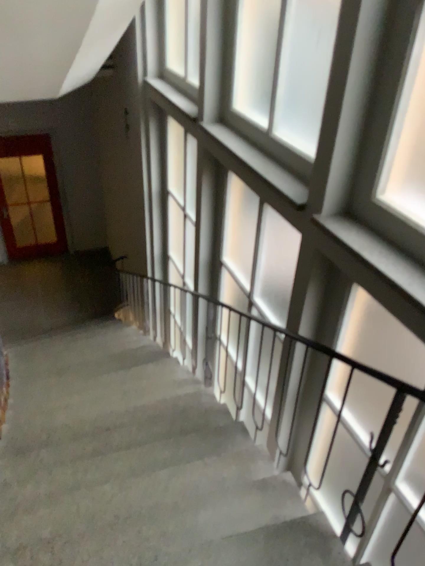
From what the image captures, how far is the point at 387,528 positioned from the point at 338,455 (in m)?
0.74

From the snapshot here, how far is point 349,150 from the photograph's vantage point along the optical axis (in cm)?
214

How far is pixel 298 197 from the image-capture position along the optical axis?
2.49 metres

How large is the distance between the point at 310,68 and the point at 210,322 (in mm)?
2160

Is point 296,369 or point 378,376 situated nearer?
point 378,376

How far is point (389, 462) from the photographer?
2.05 m

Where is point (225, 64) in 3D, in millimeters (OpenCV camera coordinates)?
(102, -1533, 3332)

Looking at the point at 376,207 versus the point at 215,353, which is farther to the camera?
the point at 215,353

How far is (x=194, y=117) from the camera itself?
3.87m

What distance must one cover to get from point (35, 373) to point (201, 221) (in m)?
2.41

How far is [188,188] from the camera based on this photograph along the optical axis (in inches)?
183

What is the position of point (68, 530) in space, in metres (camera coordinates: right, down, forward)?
(-0.66, 1.18, 2.14)

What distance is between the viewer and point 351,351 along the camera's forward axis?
2.56 meters

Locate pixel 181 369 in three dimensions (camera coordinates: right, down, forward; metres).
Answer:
(-0.29, 0.89, 4.47)

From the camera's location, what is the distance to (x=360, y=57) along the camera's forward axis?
1896mm

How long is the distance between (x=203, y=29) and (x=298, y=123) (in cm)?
165

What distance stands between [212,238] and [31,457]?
2.21 metres

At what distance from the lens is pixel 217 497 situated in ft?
7.66

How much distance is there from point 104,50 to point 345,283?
302cm

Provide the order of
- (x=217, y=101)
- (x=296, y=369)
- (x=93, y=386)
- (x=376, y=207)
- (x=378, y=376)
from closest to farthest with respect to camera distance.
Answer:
(x=378, y=376), (x=376, y=207), (x=296, y=369), (x=217, y=101), (x=93, y=386)

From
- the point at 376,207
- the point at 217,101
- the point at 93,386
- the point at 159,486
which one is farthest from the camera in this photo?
the point at 93,386

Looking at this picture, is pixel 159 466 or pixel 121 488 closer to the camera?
pixel 121 488

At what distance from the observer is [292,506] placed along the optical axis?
89.4 inches
